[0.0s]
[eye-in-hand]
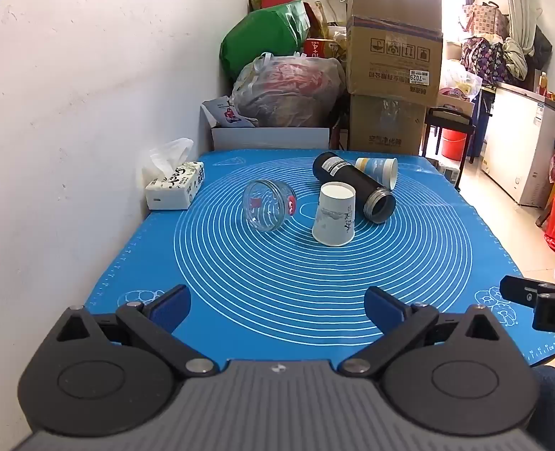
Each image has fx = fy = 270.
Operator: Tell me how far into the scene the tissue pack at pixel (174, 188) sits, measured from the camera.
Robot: 0.469 meters or so.
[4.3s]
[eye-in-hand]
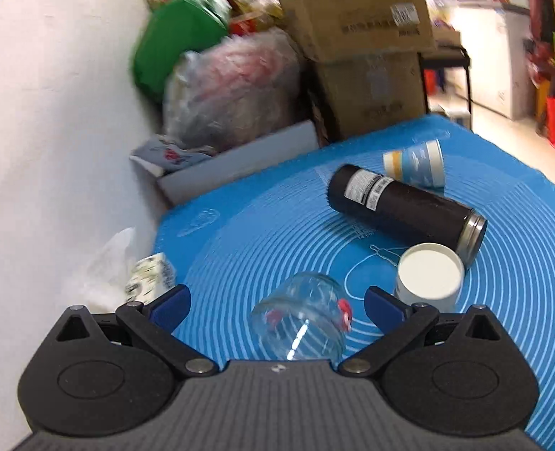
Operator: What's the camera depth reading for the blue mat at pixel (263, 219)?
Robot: Depth: 0.417 meters.
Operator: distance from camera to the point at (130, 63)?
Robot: Roughly 0.568 meters.
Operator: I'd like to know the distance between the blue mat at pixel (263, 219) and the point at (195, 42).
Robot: Looks like 0.475 meters.
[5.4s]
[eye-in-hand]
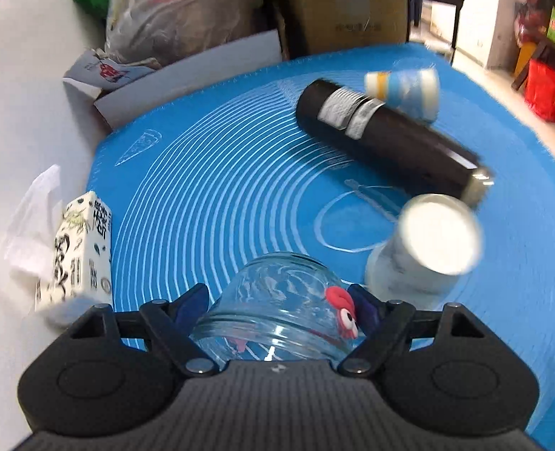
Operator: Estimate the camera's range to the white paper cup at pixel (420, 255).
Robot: Close to 0.124 meters.
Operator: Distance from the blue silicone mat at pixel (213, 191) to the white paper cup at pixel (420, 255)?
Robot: It's about 0.215 meters.
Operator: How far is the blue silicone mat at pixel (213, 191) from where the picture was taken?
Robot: Maybe 0.277 meters.
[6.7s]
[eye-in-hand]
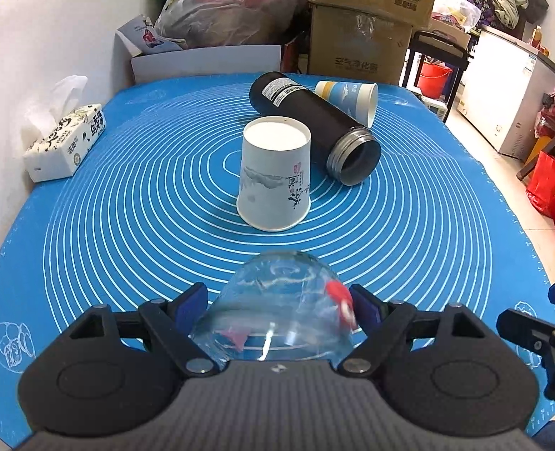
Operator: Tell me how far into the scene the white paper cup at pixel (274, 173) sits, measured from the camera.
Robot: The white paper cup at pixel (274, 173) sits about 0.190 meters away.
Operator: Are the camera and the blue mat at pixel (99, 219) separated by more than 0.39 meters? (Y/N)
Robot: N
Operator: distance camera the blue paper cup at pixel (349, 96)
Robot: The camera is 0.327 meters from the blue paper cup at pixel (349, 96).
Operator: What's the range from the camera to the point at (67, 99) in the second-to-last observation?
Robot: That's 0.317 meters.
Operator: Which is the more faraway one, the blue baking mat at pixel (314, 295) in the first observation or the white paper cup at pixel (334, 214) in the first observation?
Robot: My answer is the white paper cup.
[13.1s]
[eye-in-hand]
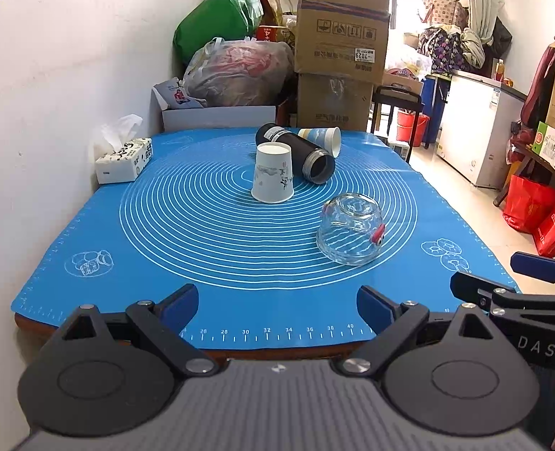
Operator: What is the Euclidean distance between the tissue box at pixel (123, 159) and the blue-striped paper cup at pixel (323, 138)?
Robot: About 0.409 meters apart.
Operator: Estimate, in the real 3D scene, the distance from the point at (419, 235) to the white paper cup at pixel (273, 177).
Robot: It's about 0.233 meters.
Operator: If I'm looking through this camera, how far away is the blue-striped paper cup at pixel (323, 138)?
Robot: It's about 0.541 meters away.
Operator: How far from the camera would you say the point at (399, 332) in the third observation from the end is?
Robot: I'd say 0.074 meters.
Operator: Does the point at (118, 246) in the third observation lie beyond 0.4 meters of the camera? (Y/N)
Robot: N
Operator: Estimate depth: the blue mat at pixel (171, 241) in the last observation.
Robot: The camera is 0.326 meters from the blue mat at pixel (171, 241) in the last observation.
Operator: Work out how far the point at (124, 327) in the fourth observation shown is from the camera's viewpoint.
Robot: It's 0.083 meters away.
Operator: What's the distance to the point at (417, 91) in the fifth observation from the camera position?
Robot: 0.772 meters from the camera.
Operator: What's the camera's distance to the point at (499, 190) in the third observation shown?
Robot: 0.213 meters or so.
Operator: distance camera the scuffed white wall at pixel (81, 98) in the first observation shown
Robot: That's 0.283 meters.
